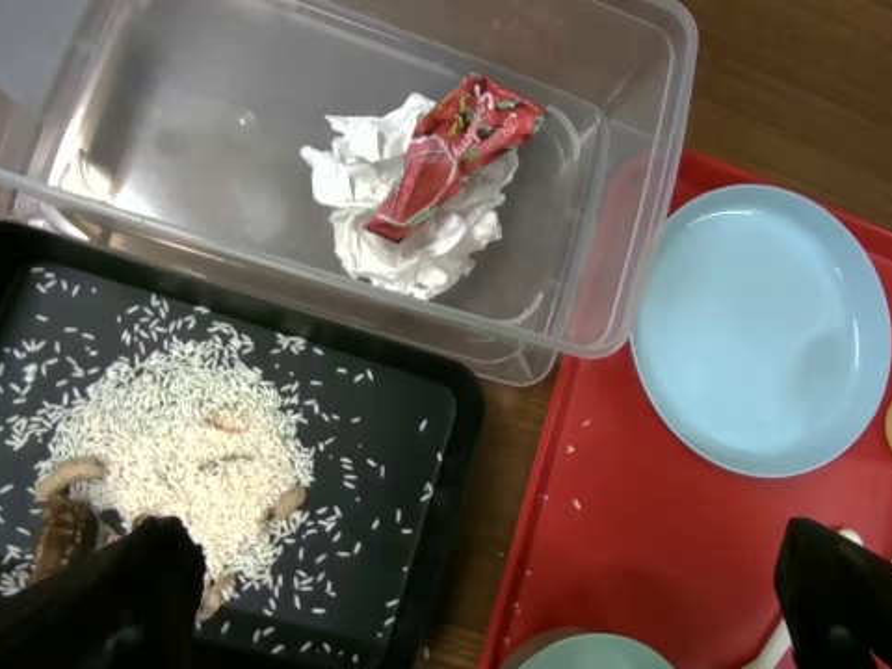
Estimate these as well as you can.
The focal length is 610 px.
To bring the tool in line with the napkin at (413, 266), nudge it left.
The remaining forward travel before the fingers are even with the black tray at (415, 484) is 7.8 in.
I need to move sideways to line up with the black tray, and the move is 1.7 in to the left.
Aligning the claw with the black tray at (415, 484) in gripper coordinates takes 1.7 in to the left and 6.0 in down.
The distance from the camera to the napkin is 12.2 in.
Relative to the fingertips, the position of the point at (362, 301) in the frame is higher.
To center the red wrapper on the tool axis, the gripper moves 0.6 in to the left and 0.7 in up.
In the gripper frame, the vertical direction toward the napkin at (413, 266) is down.
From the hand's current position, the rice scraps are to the left.
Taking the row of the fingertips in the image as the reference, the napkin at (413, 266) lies above it.
